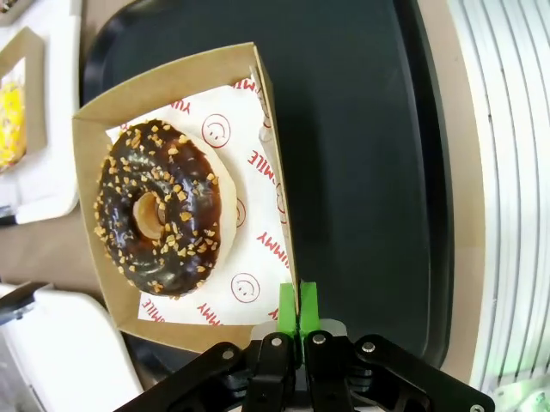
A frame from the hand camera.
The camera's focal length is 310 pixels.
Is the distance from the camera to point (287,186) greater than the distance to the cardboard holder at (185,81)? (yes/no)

Yes

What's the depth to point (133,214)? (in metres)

0.147 metres

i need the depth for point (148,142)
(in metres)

0.134 metres

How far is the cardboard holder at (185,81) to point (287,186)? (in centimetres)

9.4 centimetres

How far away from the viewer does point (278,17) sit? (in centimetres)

18.7 centimetres

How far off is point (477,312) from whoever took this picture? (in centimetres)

17.9 centimetres

